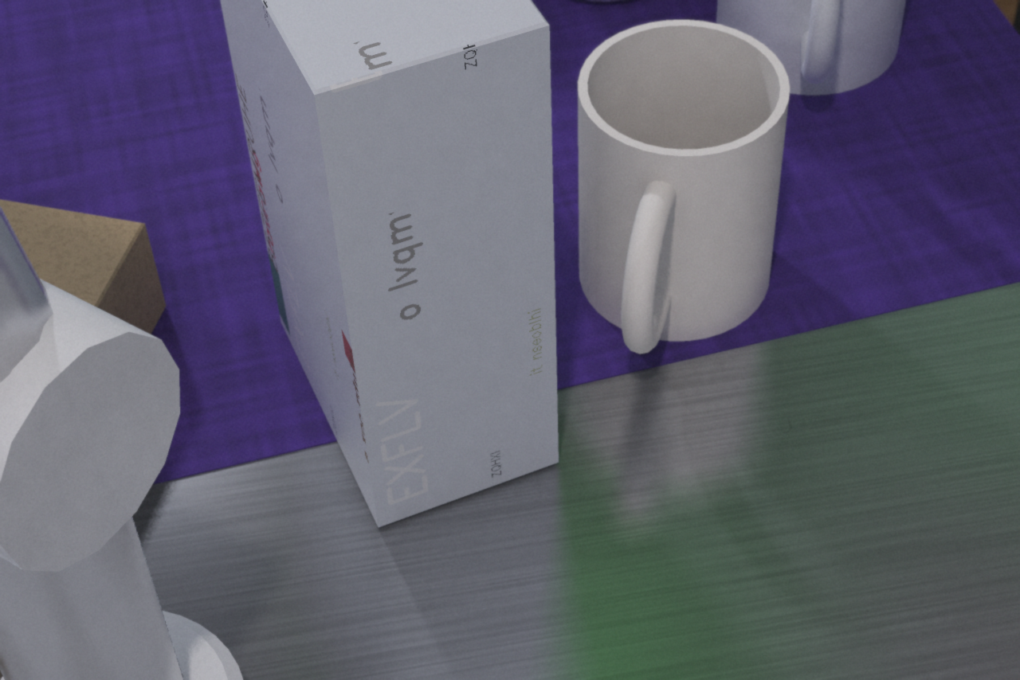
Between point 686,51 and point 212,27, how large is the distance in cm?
22.6

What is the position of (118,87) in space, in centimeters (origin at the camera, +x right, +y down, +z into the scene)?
(-15.4, -9.9, 70.1)

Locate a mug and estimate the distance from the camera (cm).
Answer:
[676, 188], 55.0 cm

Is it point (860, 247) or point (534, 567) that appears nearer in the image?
point (534, 567)

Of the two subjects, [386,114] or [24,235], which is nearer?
[386,114]

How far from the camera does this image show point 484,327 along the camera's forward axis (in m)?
0.507

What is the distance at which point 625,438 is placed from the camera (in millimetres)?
575

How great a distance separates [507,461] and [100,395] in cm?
21.3

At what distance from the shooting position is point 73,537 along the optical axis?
0.372 m

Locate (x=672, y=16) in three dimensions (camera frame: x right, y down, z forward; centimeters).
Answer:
(6.5, -13.0, 71.9)

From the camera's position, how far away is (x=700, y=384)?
58.9 cm

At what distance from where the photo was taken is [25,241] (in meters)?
0.585

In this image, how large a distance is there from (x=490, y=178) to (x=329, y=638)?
0.151 metres

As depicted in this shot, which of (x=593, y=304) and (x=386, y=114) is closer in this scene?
(x=386, y=114)

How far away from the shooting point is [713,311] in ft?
1.946

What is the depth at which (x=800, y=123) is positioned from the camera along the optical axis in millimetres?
673

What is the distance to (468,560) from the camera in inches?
21.44

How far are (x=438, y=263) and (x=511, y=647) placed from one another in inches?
4.73
